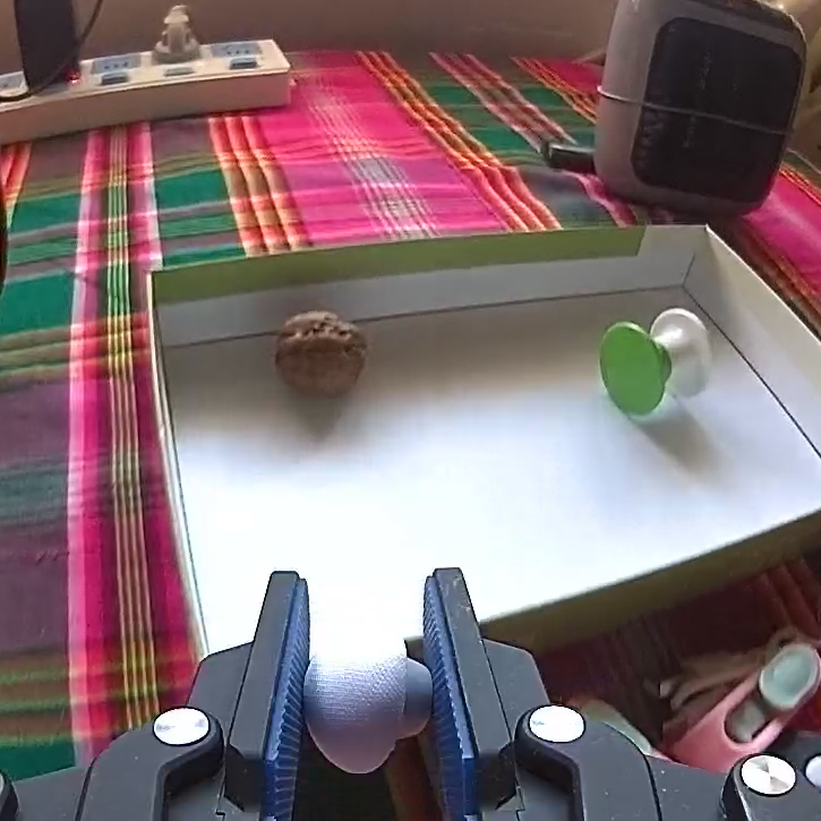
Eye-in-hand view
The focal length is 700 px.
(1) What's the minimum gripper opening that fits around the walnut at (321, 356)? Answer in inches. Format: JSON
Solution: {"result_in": 1.2}
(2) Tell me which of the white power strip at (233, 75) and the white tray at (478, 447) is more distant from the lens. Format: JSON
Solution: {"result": "white power strip"}
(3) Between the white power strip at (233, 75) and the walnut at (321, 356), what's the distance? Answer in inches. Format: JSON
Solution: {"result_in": 10.3}
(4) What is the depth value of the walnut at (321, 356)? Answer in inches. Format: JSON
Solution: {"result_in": 8.7}
